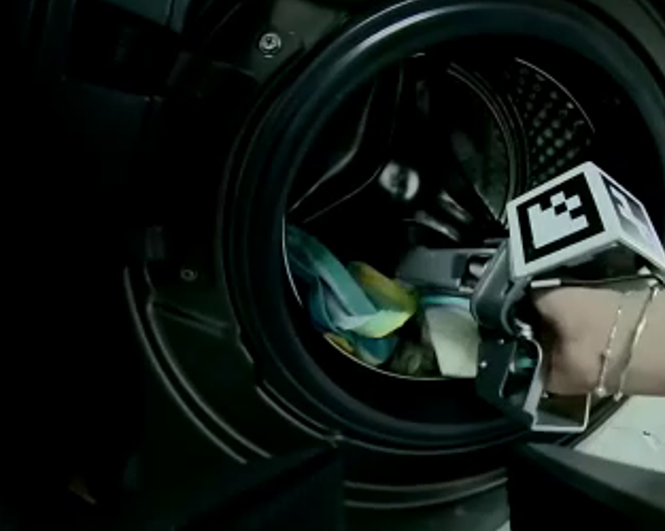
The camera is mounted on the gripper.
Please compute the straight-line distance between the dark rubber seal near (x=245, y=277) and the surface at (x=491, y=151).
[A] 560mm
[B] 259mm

A

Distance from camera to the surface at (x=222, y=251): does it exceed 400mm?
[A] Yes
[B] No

B

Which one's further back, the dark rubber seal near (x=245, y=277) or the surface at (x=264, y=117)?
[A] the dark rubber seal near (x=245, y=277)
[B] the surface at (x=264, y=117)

A

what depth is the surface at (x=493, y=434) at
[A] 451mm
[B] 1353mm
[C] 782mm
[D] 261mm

D

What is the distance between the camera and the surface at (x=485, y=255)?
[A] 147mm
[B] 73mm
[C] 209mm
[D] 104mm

C

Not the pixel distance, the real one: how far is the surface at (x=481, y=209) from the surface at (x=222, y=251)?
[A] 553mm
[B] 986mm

A

